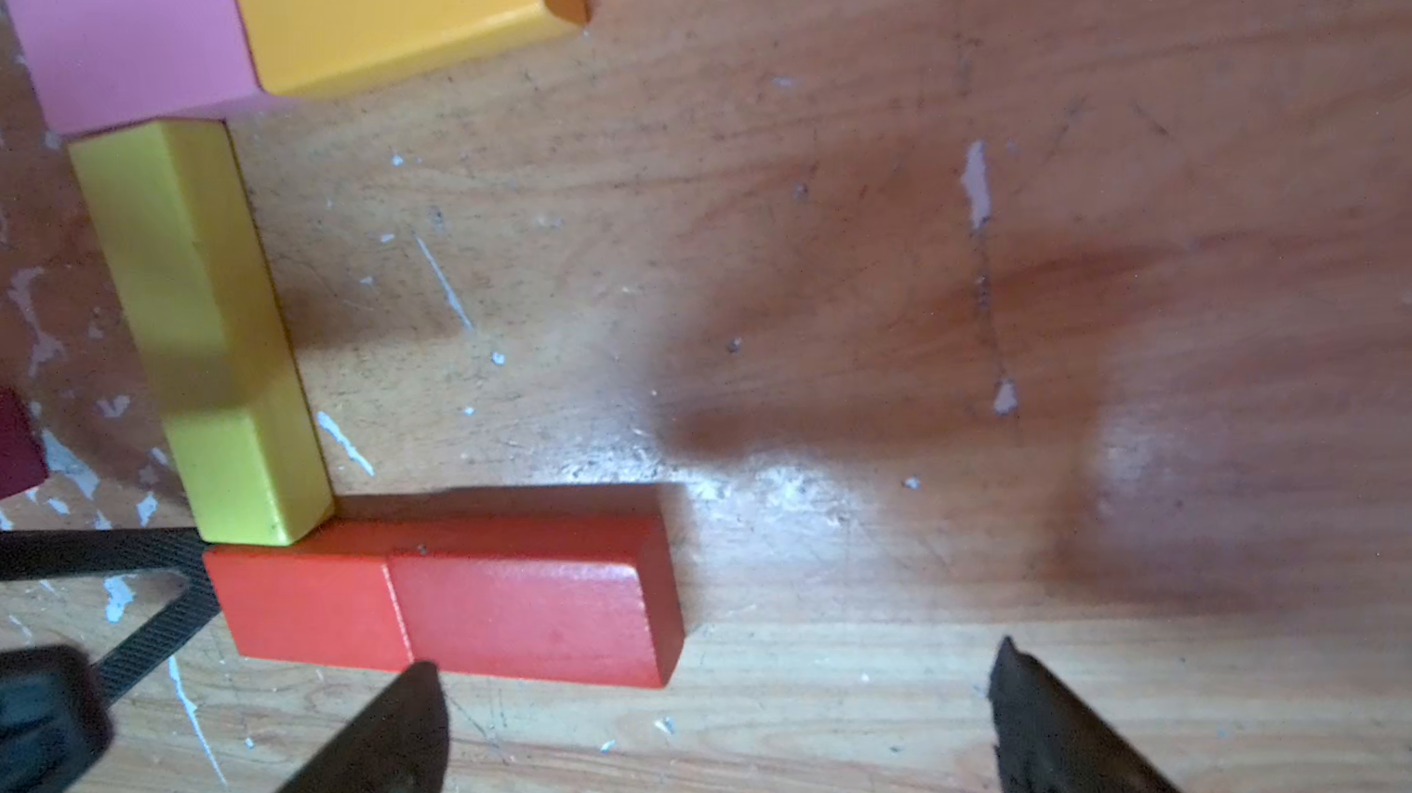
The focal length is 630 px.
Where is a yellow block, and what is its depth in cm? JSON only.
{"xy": [159, 177], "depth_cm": 13.3}
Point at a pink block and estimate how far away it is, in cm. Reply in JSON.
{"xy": [128, 21], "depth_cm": 12.3}
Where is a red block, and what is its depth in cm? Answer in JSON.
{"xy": [519, 595], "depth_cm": 13.1}
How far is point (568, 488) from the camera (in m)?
0.14
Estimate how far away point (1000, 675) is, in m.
0.10
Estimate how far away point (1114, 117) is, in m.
0.09
